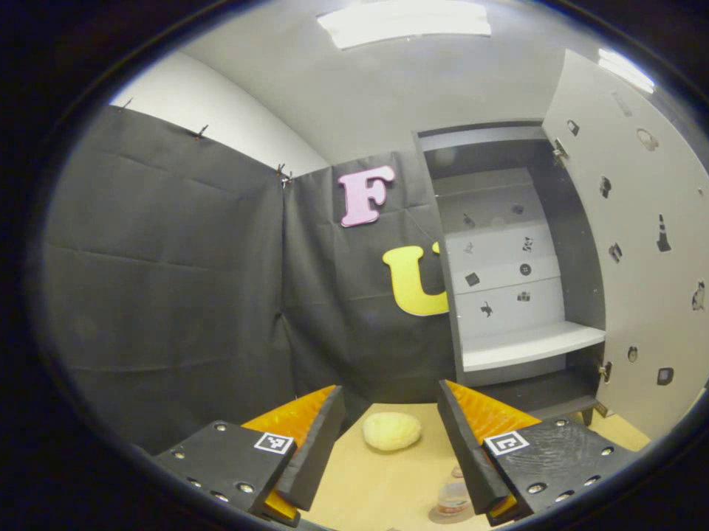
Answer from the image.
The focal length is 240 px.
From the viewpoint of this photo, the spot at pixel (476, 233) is 724 millimetres away.
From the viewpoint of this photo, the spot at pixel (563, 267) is 533 millimetres away.
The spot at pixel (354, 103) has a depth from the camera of 2002 millimetres.
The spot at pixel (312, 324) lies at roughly 1068 millimetres from the camera.
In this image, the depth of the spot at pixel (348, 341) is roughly 996 millimetres.
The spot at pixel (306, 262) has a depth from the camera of 1152 millimetres.
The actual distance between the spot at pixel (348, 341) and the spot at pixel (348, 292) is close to 251 millimetres.
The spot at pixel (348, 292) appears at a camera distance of 1041 millimetres.
